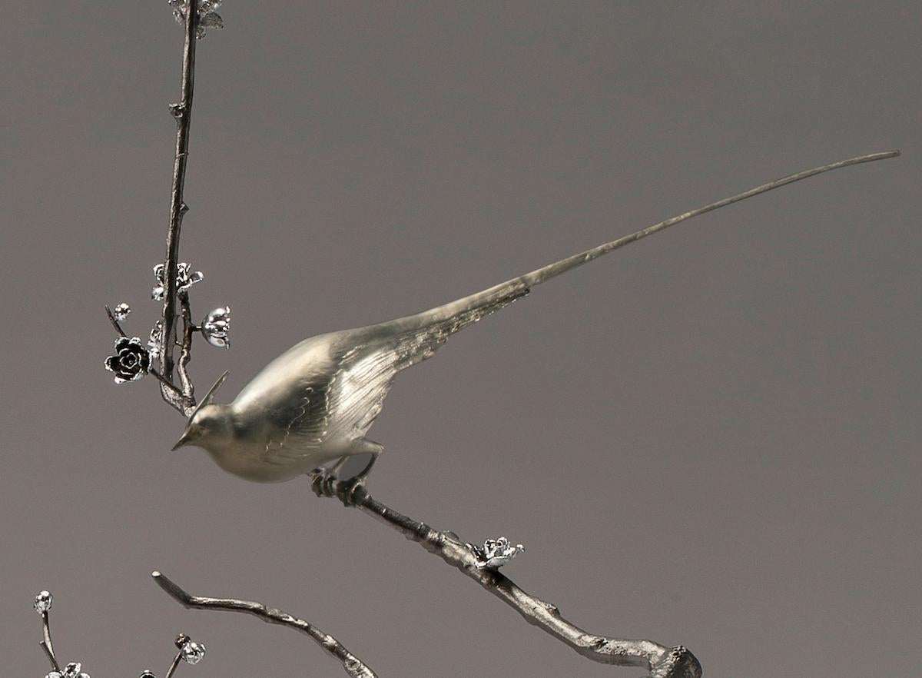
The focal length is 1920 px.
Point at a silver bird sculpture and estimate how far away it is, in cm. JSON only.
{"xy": [361, 378], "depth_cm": 78.4}
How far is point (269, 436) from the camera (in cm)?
75.7
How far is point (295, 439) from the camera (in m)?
0.762
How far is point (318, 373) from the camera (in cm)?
76.9
